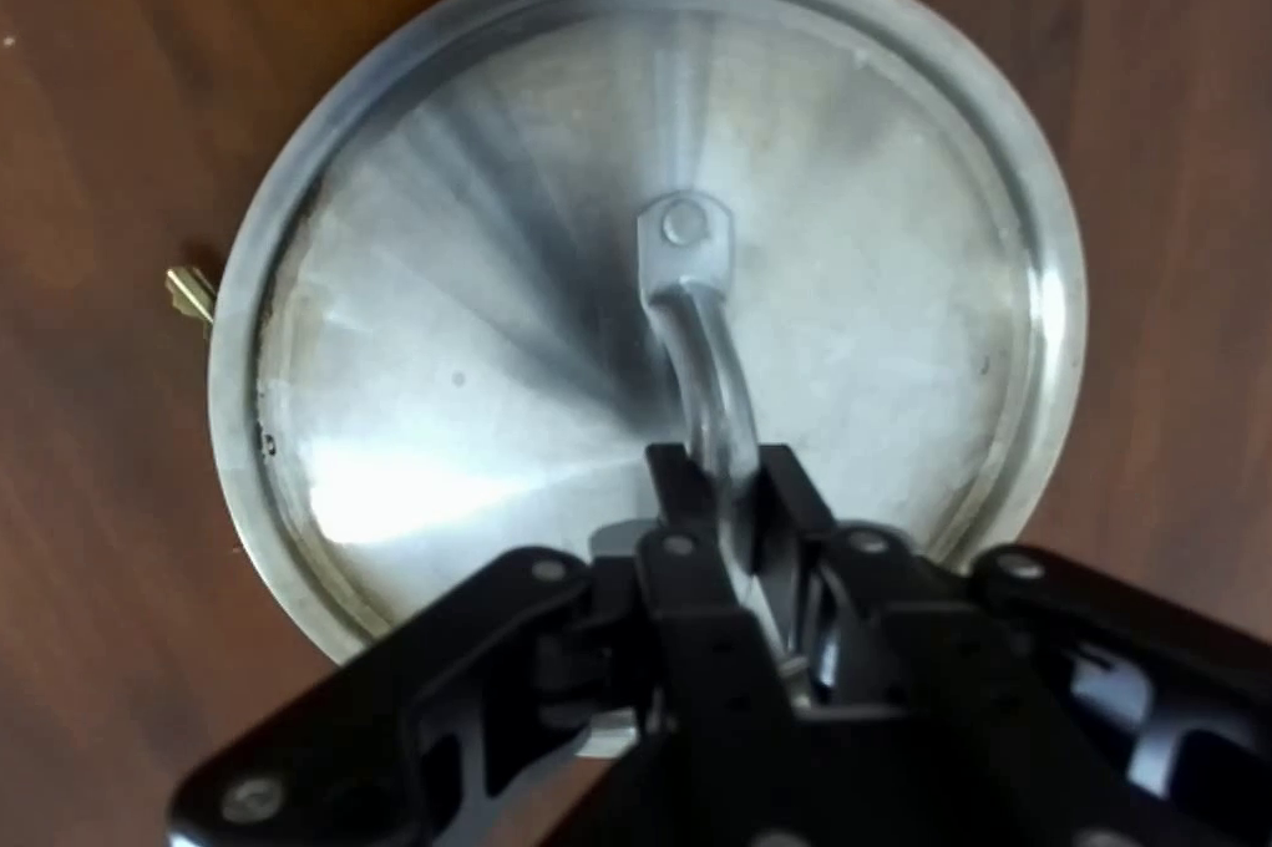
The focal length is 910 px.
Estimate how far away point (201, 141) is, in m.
0.177
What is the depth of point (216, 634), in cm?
23.6
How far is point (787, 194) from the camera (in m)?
0.181
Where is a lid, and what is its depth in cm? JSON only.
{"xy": [444, 394], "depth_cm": 18.8}
